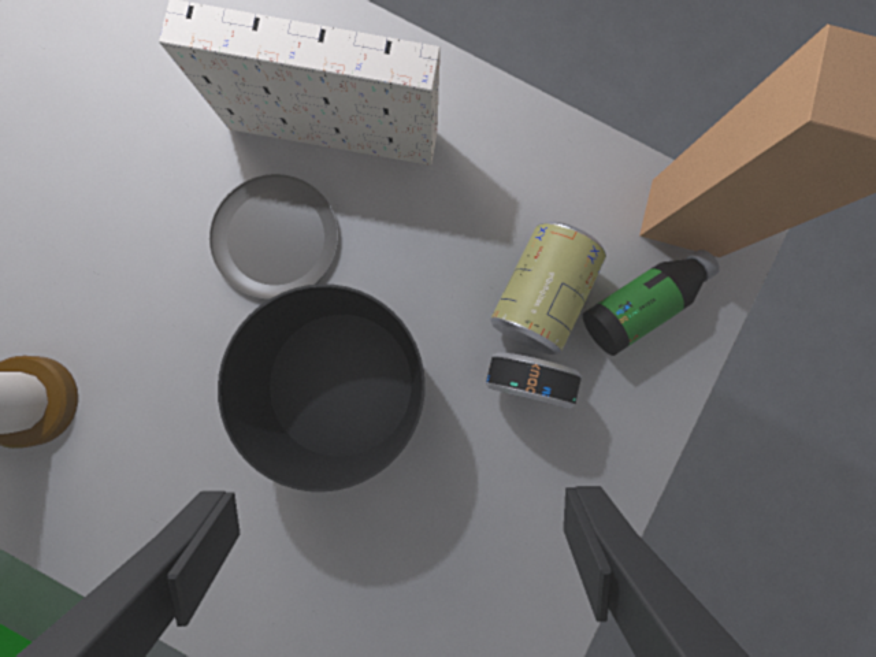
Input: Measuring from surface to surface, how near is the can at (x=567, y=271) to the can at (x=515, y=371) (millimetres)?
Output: approx. 12 millimetres
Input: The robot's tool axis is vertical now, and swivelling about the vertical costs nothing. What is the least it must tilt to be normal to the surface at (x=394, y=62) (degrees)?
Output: approx. 0 deg
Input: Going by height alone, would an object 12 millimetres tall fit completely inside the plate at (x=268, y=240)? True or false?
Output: false
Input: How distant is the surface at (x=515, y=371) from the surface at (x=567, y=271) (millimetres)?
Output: approx. 103 millimetres
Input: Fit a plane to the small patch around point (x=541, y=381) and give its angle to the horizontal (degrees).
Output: approx. 1 deg
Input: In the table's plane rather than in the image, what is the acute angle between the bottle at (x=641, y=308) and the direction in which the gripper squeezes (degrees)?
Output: approx. 32 deg
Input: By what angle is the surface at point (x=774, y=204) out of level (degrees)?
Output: approx. 90 deg
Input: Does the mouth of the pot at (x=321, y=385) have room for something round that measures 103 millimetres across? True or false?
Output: true
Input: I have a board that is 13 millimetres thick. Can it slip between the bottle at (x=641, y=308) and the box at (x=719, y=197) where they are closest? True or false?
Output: false
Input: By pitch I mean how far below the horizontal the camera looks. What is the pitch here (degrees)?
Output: approx. 84 deg
